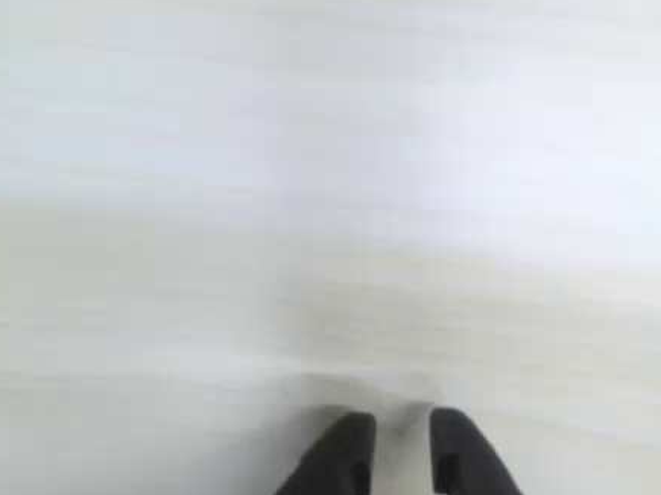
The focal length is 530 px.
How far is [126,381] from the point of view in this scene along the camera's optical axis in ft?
0.39

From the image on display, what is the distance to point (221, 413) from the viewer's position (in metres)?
0.12

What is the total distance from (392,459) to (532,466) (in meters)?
0.03

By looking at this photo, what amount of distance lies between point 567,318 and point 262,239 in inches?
2.85

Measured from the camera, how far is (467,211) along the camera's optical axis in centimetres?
12.1

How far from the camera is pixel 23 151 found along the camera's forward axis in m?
0.12

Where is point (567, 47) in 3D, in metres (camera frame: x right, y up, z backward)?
(0.054, 0.045, -0.122)

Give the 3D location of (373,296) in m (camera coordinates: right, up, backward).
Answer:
(0.010, -0.011, -0.120)

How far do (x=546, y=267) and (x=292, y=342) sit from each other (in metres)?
0.06

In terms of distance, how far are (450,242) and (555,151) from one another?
32 millimetres

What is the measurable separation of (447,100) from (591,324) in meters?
0.06

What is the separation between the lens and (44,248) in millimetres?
120

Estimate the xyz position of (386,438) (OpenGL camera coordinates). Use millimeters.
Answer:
(13, -44, -119)

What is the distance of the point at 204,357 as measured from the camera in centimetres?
12.0

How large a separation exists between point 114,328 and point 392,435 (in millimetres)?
68

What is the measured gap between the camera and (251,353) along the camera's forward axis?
120mm

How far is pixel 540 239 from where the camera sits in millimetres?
121

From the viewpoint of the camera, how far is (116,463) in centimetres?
11.9
